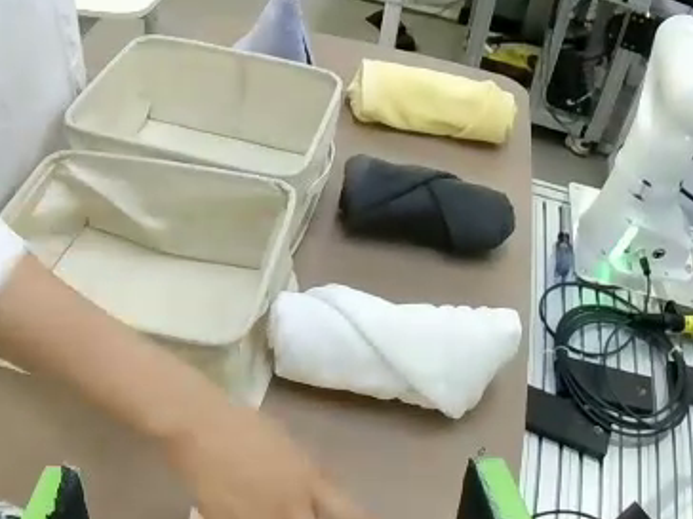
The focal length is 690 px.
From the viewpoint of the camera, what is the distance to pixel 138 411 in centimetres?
43.4

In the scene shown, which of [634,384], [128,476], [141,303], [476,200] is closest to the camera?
[128,476]

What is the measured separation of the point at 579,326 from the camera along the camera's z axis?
0.992 meters

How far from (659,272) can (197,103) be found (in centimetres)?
76.8

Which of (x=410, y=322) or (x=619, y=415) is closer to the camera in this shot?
(x=410, y=322)

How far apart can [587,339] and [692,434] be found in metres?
0.212

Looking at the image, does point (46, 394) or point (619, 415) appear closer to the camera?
point (46, 394)

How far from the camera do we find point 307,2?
335.4 cm

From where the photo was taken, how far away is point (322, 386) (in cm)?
68.3

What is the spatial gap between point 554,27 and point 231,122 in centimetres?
197.6

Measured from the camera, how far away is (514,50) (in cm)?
277.7

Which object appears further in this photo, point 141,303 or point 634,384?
point 634,384

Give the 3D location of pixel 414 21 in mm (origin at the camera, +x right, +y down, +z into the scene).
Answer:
(360, -1196, 3340)

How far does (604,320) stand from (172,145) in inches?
26.89

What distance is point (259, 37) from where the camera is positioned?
947 mm

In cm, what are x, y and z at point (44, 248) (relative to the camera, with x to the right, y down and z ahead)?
(-33.4, -1.5, 71.6)

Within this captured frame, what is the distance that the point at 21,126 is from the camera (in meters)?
0.701

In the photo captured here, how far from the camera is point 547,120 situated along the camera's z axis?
2714mm

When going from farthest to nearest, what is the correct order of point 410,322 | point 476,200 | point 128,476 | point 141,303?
point 476,200 > point 141,303 > point 410,322 > point 128,476

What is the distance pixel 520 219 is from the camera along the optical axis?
2.983 ft

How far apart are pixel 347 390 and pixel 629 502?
432 mm

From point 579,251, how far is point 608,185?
0.390 ft

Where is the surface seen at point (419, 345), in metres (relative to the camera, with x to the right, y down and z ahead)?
(0.069, 0.079, 0.638)
